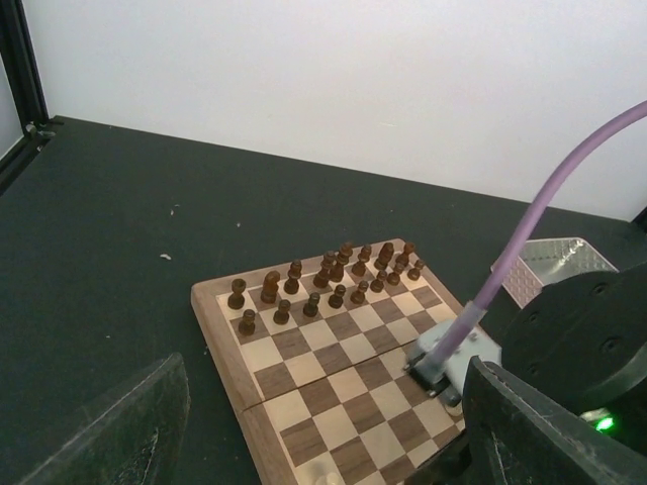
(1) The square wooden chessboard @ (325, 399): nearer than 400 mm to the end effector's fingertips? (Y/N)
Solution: Y
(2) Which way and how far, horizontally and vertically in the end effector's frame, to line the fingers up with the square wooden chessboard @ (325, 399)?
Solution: 4 mm left / 202 mm down
